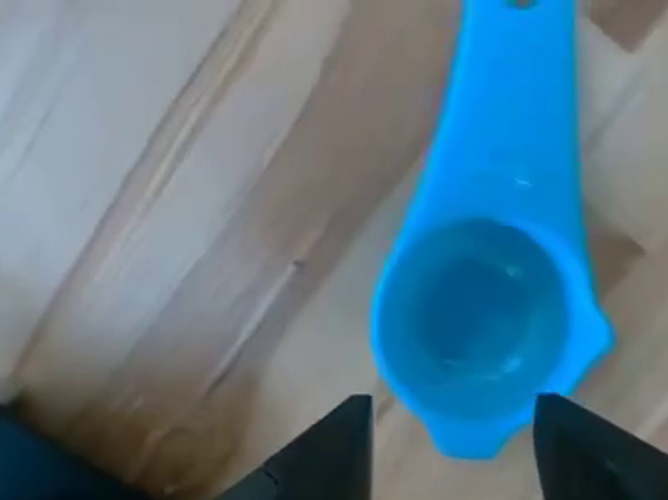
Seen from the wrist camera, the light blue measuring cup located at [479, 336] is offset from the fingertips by 1.2 cm right.
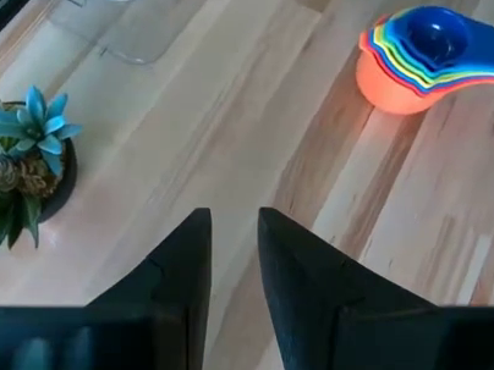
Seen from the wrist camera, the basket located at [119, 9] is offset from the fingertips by 9.8 cm left.
